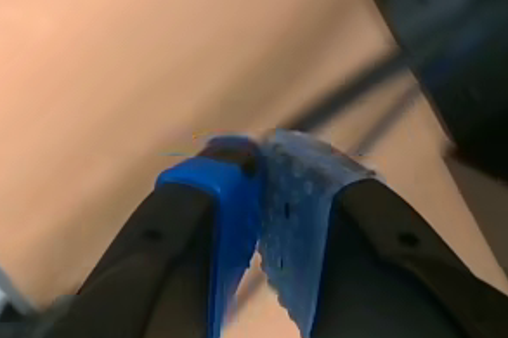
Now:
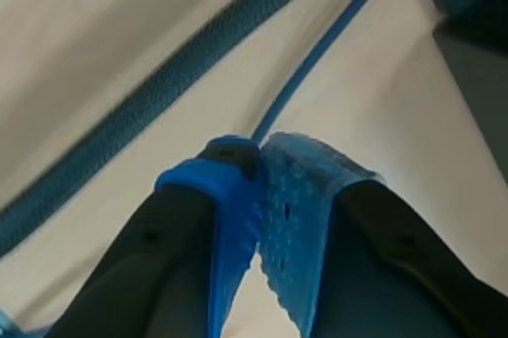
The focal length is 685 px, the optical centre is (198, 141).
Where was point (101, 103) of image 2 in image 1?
hidden
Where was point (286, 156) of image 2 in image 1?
on the gripper
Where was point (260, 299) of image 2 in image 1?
out of view
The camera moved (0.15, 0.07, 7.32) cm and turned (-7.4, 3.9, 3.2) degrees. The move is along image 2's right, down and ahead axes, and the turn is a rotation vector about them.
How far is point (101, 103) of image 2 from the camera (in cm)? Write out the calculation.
Same point in image 1: hidden, so can't triangulate
Depth by eye ≈ 28.1 cm
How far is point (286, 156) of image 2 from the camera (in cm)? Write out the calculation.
Same point in image 1: it moves with the camera, so can't triangulate
Depth by eye ≈ 12.2 cm
